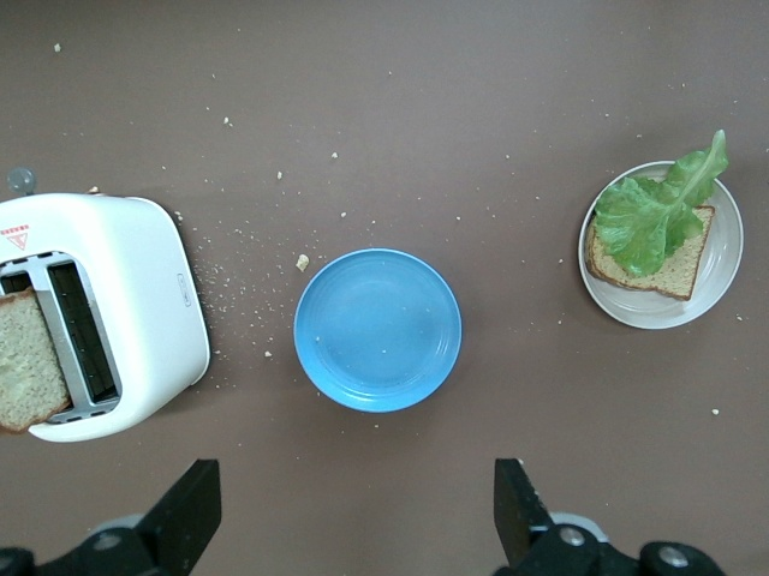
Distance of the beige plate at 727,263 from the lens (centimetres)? About 55.4 centimetres
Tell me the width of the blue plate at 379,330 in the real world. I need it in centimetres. About 19.9 centimetres
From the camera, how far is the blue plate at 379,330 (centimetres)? About 56.8 centimetres
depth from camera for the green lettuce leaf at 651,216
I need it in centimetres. About 51.6 centimetres
